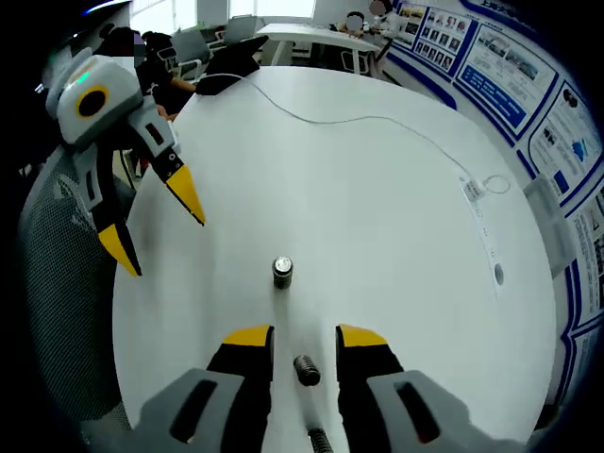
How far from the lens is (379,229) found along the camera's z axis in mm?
232

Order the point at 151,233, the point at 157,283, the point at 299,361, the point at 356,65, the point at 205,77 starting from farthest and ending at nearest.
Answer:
the point at 356,65
the point at 205,77
the point at 151,233
the point at 157,283
the point at 299,361

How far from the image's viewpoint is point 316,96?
0.369m

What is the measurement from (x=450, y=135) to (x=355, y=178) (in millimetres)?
434

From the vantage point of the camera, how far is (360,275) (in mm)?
203

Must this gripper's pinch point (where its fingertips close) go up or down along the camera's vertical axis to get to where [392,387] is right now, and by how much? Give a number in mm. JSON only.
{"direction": "up", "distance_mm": 17}

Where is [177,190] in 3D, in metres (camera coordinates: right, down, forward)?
(-0.096, -0.033, 0.125)

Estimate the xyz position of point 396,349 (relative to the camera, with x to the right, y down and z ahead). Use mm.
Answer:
(97, 124, 170)

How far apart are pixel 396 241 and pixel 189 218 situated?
253mm

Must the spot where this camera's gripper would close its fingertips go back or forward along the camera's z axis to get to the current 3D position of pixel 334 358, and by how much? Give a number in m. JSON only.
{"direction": "forward", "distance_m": 0.038}

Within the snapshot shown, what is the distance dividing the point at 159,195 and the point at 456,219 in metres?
0.453

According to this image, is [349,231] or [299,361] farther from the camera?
[349,231]

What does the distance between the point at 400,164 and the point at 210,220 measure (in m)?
0.299

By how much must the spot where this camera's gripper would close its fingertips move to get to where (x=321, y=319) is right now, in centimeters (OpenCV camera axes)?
(1.1, 2.1, 5.4)

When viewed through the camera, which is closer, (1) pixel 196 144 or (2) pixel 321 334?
(2) pixel 321 334

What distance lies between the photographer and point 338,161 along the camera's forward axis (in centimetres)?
27.4

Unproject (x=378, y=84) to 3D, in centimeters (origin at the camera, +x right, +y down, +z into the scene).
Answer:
(24.1, -49.0, 48.8)

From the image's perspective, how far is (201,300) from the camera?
0.562ft

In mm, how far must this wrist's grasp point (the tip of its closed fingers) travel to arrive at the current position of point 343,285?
80

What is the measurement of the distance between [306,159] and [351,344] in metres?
0.249

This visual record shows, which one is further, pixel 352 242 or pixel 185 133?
pixel 185 133

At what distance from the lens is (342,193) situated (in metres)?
0.248

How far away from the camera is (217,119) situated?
11.79 inches

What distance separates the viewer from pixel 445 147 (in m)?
0.365

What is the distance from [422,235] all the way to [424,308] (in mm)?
98

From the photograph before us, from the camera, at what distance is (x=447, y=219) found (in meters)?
0.259

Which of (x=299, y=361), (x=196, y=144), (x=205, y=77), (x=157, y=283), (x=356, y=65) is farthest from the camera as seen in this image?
(x=356, y=65)
